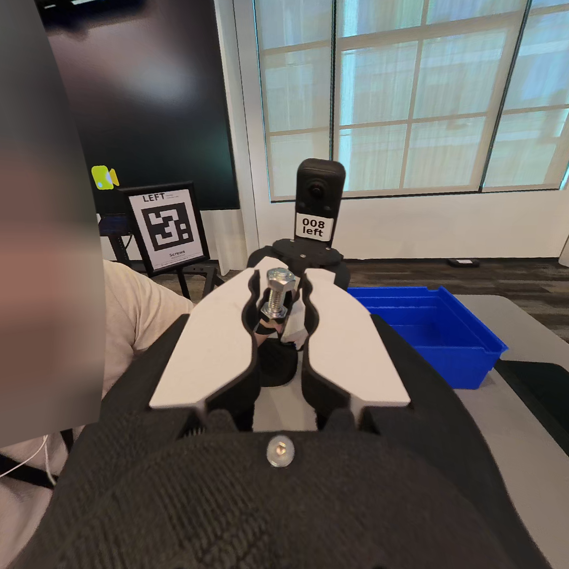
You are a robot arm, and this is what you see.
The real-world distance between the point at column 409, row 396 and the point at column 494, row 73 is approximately 331 cm.
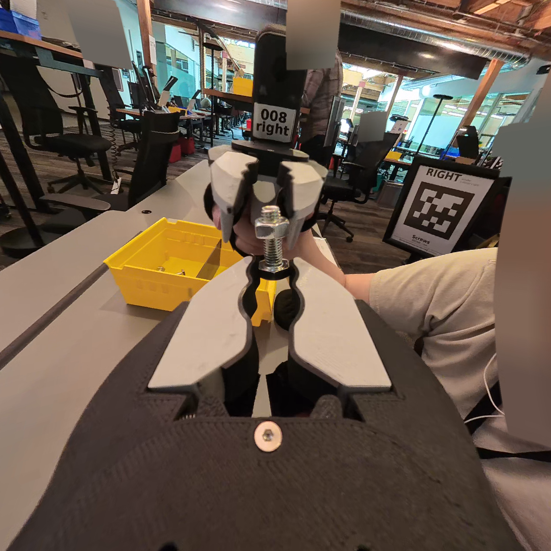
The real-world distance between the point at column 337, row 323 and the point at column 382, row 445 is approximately 4 cm.
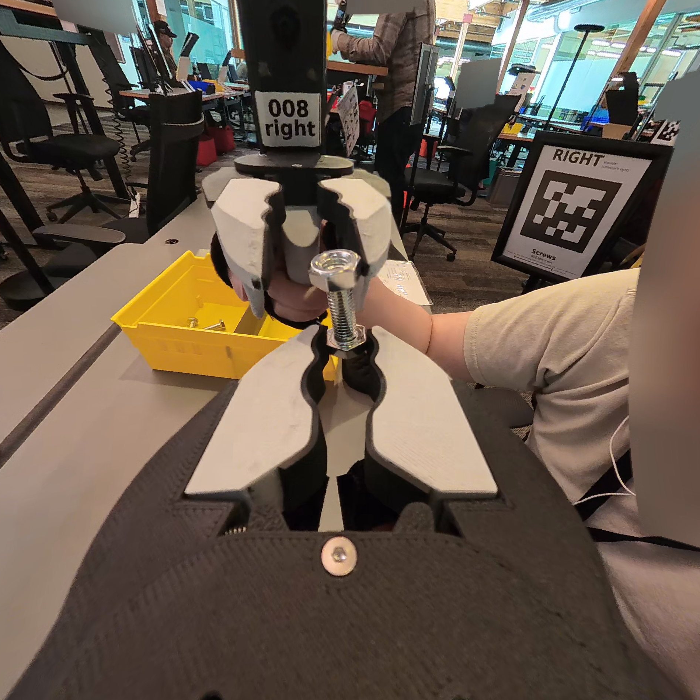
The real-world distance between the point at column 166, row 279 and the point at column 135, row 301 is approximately 8 cm.
